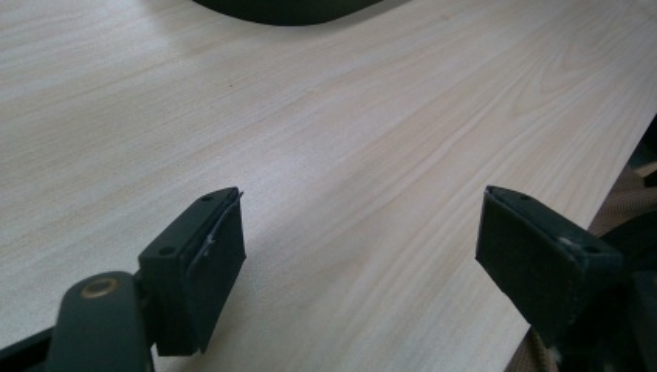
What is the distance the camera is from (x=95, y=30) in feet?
0.475

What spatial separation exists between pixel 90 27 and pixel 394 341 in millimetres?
182

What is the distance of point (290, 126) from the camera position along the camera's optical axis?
6.09 inches

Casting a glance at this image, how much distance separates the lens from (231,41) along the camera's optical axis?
0.165m

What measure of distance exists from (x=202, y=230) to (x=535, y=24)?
0.984ft

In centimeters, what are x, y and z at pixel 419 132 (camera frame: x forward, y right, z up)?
(17.7, 4.7, 2.8)

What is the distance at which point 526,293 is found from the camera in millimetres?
77

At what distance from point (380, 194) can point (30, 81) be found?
147mm

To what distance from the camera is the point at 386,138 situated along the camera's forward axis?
0.168 meters

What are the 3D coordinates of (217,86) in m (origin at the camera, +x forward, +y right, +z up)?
(0.152, -0.050, 0.045)

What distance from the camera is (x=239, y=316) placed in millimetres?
116

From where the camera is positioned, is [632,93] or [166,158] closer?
[166,158]

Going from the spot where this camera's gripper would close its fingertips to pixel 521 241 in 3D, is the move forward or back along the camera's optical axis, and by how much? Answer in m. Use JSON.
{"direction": "back", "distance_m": 0.037}

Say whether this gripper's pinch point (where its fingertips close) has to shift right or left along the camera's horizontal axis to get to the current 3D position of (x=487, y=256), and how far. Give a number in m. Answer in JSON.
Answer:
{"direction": "right", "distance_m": 0.034}

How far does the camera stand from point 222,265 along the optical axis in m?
0.083

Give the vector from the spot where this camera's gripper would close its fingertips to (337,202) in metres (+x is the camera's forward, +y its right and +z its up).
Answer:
(0.032, -0.006, 0.001)

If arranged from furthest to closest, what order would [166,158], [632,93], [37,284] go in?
[632,93]
[166,158]
[37,284]

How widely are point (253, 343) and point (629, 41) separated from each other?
15.48 inches

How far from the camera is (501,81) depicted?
0.217 meters

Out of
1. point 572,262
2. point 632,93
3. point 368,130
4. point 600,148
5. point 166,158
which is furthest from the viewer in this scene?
point 632,93

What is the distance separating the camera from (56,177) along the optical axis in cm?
11.7

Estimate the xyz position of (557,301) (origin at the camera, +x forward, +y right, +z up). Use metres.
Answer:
(0.067, 0.046, -0.023)

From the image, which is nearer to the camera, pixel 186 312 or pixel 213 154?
pixel 186 312

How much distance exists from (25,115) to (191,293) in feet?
0.364

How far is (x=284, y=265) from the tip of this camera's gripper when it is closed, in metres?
0.038

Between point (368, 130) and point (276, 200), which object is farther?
point (368, 130)

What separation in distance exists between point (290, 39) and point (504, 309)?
0.546 ft
